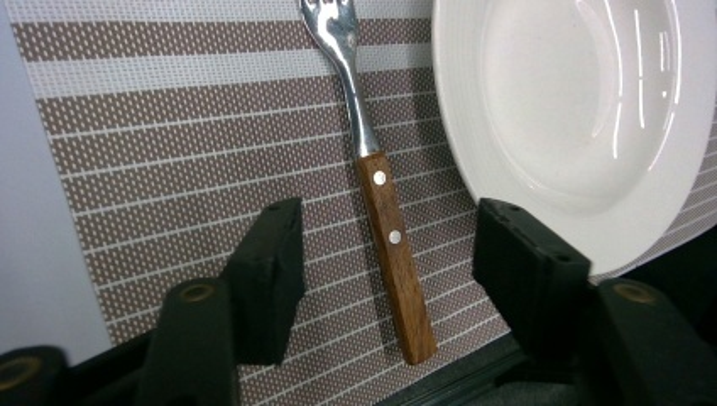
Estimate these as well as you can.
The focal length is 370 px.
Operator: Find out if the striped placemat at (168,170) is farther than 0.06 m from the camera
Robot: Yes
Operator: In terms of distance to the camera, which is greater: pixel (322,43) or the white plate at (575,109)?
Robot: The white plate at (575,109)
